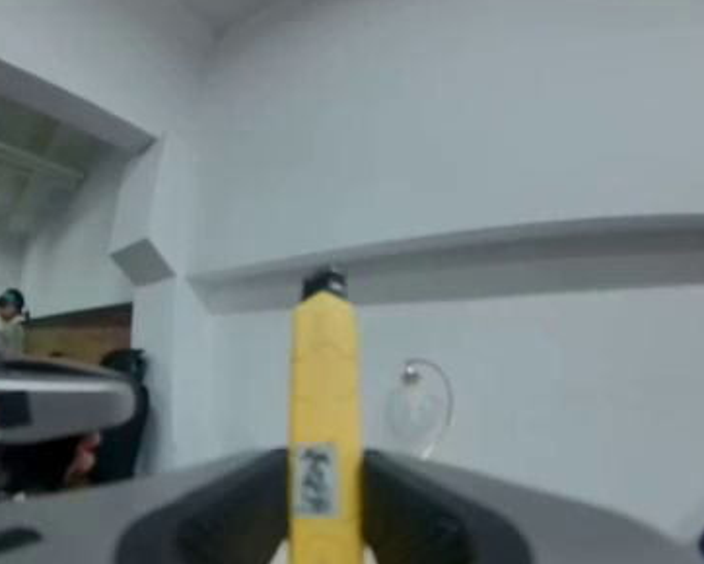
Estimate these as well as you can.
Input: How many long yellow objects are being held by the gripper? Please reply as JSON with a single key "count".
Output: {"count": 1}
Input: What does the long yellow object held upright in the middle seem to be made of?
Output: It seems to be made of plastic, with a dark tip at the top.
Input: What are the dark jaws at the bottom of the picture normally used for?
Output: Gripping and holding objects
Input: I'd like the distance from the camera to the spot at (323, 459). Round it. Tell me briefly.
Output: I'd estimate 10cm.
